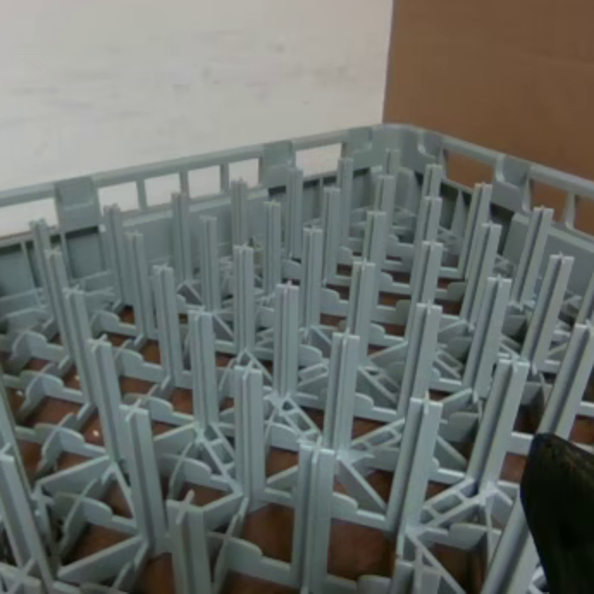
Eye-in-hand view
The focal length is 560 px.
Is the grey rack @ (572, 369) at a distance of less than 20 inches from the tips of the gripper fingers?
yep
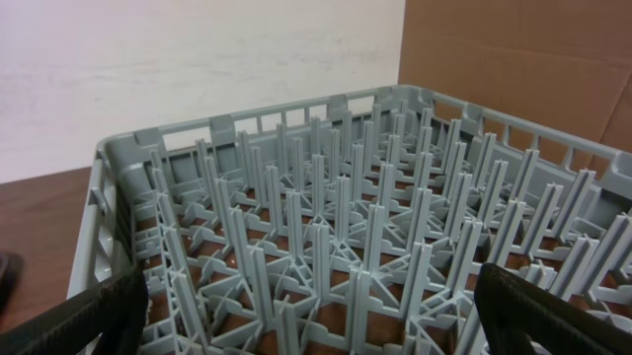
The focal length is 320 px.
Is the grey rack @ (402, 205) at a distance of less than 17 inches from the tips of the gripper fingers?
yep
